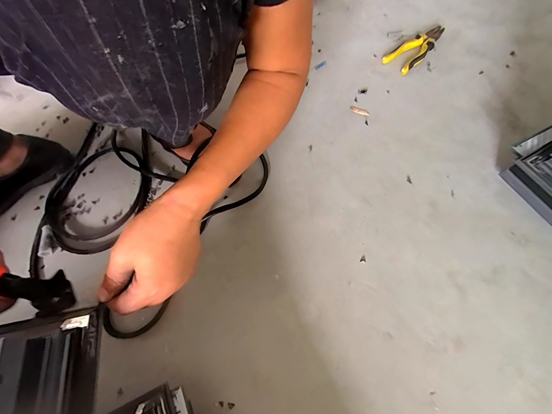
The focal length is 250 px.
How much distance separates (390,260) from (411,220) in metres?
0.087

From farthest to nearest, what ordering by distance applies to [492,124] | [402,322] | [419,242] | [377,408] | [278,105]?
[492,124]
[419,242]
[402,322]
[377,408]
[278,105]

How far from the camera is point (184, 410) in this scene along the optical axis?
0.281m

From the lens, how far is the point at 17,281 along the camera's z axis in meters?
0.235

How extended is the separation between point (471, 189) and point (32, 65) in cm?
59.3

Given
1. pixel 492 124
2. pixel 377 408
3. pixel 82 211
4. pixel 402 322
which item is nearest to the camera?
pixel 377 408

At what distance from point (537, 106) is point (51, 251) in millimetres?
990

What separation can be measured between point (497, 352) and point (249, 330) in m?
0.360

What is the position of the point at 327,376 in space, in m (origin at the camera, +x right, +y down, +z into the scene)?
(0.073, 0.239, 0.353)

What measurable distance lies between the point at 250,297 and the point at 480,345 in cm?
34.6

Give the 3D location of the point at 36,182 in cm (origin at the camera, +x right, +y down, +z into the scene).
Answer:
(-46.6, -4.8, 48.8)

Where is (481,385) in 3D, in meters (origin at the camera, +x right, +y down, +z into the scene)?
(0.284, 0.247, 0.347)

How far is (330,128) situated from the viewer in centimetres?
53.6

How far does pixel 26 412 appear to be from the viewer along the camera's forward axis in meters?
0.186

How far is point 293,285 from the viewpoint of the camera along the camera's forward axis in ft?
1.346

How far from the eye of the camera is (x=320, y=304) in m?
0.395

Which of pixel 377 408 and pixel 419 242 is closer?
pixel 377 408

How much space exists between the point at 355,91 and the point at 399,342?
0.516m

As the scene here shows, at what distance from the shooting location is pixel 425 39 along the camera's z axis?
600mm

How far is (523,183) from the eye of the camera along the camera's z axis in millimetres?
429

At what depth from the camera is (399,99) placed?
56.1 cm

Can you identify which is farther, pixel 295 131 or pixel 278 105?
pixel 295 131
